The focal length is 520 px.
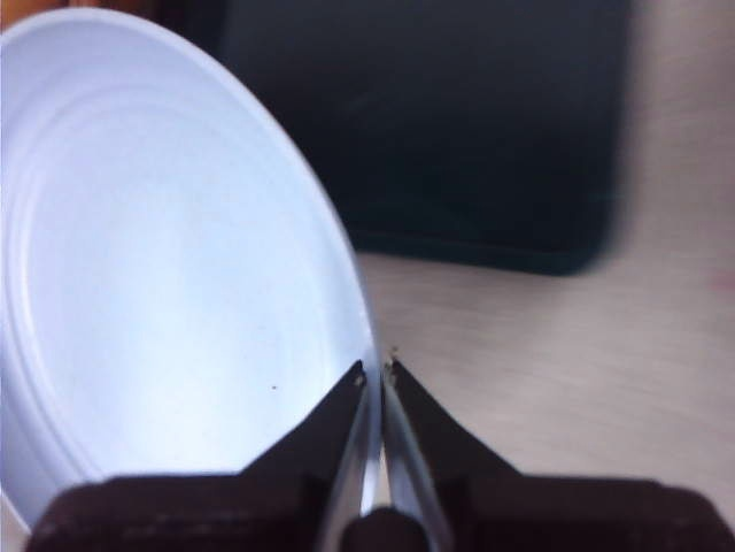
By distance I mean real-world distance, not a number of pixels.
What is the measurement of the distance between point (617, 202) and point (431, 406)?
173 mm

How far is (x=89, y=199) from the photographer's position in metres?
0.166

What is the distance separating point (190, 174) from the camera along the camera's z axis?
0.147 metres

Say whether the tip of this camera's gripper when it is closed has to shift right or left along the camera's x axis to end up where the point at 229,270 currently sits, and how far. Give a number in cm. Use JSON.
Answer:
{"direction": "left", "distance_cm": 4.4}

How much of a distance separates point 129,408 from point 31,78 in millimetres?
109

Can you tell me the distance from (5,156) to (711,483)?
297 millimetres

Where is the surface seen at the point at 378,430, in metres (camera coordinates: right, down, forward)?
(0.000, 0.037, 0.123)

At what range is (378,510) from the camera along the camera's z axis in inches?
2.79

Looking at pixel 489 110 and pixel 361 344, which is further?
pixel 489 110

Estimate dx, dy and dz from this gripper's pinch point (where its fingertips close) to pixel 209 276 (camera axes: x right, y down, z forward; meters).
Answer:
(-0.051, -0.025, 0.023)

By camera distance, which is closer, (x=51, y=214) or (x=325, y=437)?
(x=325, y=437)

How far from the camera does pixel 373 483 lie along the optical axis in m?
0.125

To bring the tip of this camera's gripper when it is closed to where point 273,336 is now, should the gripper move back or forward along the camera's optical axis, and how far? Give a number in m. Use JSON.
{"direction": "forward", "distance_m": 0.020}

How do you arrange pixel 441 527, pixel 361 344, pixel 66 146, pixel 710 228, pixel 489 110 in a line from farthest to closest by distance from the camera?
pixel 489 110 → pixel 710 228 → pixel 66 146 → pixel 361 344 → pixel 441 527

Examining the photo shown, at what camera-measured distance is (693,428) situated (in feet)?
0.740

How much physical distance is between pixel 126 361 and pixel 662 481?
22.5 centimetres

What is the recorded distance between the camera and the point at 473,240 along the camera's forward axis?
0.832 feet

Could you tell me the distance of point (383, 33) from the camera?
0.270 metres

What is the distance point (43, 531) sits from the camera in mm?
53

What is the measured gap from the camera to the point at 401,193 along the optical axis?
26.6 cm

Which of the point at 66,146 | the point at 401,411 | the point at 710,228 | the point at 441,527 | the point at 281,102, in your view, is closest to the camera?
the point at 441,527

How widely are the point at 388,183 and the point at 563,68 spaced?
3.85 inches

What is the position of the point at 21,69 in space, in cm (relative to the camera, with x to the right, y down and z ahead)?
(-9.9, -5.7, 14.4)

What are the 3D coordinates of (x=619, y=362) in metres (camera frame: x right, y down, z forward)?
(0.110, 0.040, 0.235)

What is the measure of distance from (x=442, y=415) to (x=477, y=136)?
185 mm

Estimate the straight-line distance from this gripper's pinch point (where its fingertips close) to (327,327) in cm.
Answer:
2.0

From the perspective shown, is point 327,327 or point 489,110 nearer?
point 327,327
